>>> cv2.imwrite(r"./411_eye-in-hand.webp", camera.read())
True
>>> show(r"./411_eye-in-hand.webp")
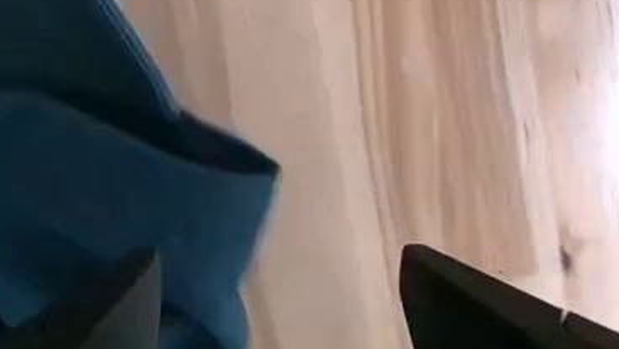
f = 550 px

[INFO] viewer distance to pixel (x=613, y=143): 0.255 m
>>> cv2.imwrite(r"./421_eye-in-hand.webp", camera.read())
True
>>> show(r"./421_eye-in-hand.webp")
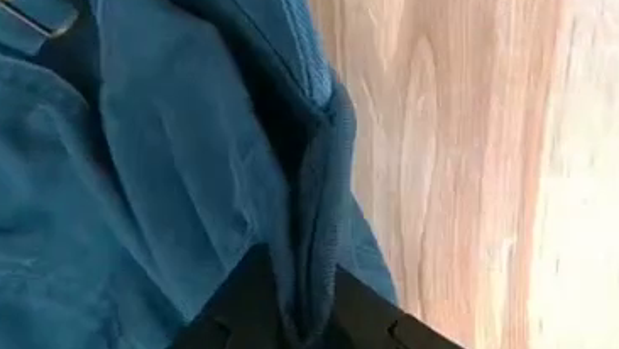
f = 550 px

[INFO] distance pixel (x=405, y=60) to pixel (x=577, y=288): 0.081 m
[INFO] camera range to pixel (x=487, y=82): 0.149 m
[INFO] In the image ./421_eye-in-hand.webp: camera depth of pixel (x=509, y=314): 0.173 m
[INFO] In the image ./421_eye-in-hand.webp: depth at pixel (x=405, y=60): 0.152 m
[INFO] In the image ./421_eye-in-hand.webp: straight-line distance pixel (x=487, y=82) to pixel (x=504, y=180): 0.028 m
